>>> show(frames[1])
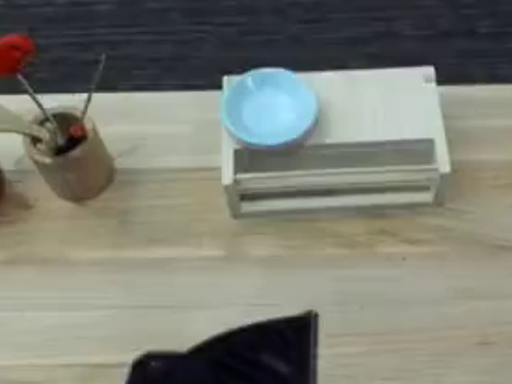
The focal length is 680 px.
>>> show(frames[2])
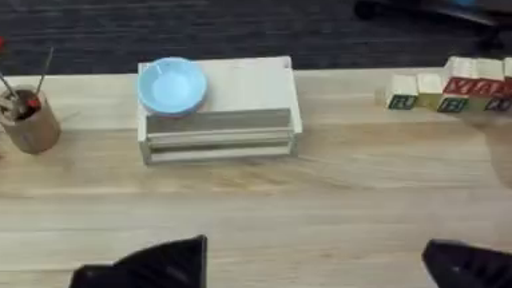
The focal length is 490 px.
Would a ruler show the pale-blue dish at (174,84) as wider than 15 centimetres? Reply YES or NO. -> NO
